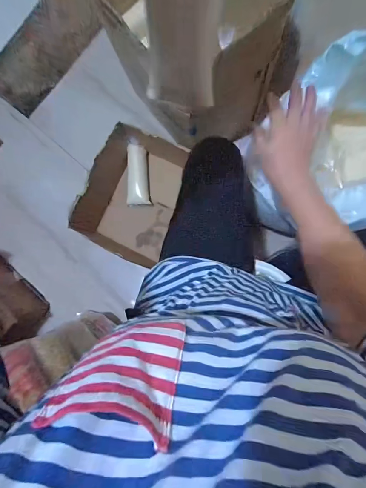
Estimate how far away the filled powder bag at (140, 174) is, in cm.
86.6
